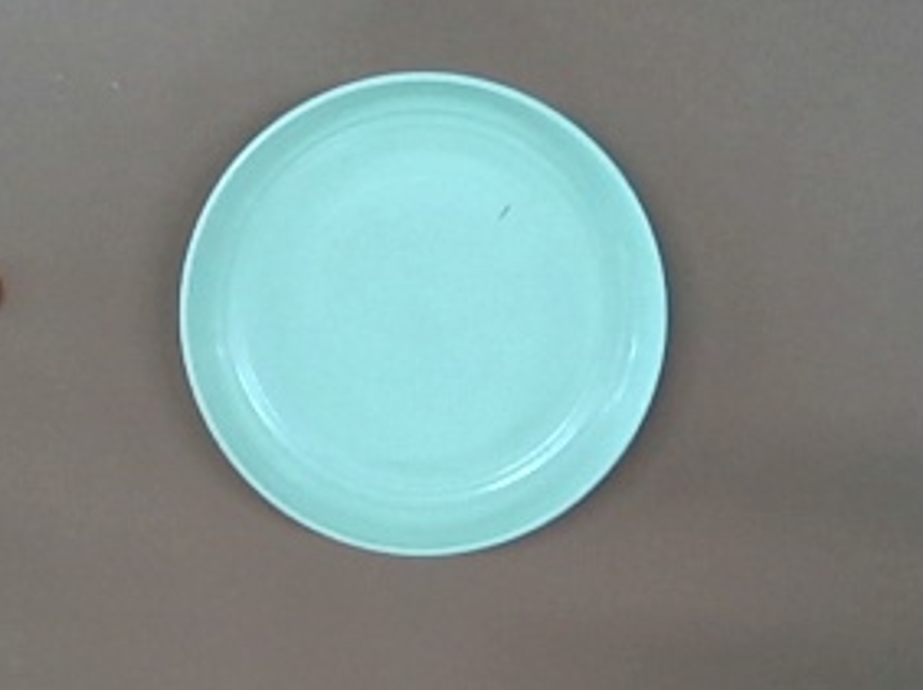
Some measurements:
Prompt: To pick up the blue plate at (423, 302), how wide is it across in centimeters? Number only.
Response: 19.8

